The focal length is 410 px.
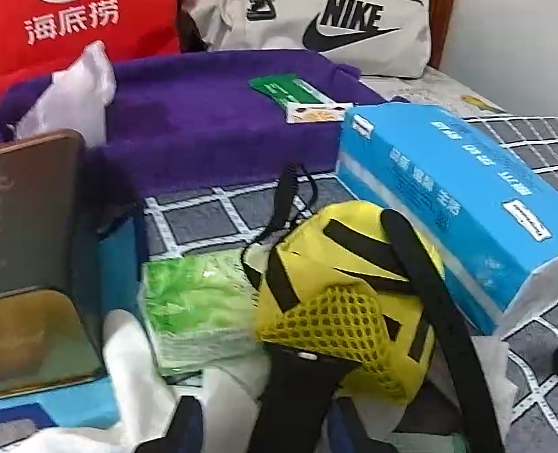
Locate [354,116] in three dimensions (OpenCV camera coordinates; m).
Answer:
(0.048, -0.071, 0.250)

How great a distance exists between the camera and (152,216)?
9.22 inches

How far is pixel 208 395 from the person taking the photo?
5.39 inches

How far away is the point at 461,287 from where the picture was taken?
0.649ft

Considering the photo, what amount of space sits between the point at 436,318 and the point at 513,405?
0.215 feet

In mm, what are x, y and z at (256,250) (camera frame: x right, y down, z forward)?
(-10, 11, 183)

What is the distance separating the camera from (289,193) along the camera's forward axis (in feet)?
0.588

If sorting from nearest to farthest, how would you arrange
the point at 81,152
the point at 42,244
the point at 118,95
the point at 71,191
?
the point at 42,244, the point at 71,191, the point at 81,152, the point at 118,95

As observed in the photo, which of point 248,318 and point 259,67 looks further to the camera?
point 259,67

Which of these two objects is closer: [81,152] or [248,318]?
[248,318]

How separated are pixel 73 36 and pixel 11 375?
0.354m

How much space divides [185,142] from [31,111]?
14.9cm

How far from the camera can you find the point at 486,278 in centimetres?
17.9

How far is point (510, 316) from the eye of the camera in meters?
0.174

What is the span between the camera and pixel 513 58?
0.594 metres

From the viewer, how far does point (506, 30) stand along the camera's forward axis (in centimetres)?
58.4

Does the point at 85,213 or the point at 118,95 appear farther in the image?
the point at 118,95

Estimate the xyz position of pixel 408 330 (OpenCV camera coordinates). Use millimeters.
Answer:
(49, 37, 144)

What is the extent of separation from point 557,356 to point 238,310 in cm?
13.4

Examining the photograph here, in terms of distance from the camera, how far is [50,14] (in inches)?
12.77

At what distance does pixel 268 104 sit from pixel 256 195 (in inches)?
5.73

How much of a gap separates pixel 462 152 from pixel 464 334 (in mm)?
113

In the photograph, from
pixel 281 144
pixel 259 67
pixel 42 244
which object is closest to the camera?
pixel 42 244
